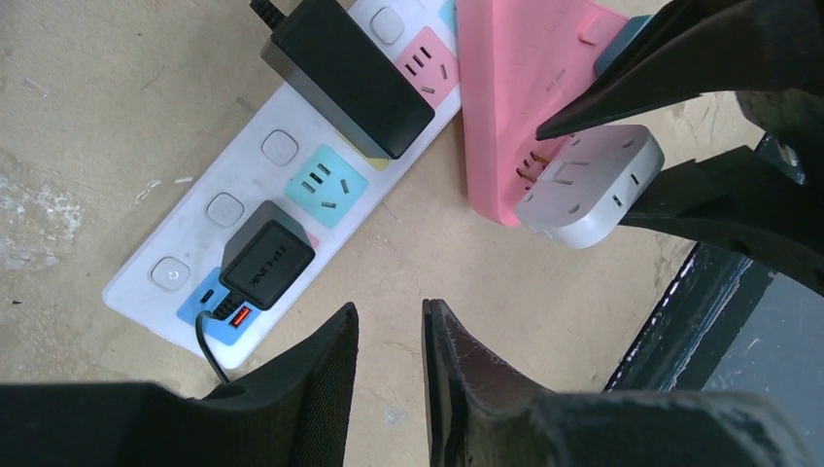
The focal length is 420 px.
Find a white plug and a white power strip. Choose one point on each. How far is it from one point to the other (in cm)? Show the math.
White plug: at (593, 180), depth ≈ 19.2 cm
White power strip: at (155, 291), depth ≈ 20.8 cm
Gap in the image plane ≈ 21.9 cm
Depth gap = 20.8 - 19.2 = 1.6 cm
Straight-line distance = sqrt(gap in the image plane^2 + depth gap^2) = sqrt(21.9^2 + 1.6^2) = 22.0 cm
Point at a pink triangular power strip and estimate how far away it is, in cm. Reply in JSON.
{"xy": [533, 43], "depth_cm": 21.1}
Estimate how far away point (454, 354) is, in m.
0.093
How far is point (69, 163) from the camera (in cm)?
20.8
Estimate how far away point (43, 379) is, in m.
0.226
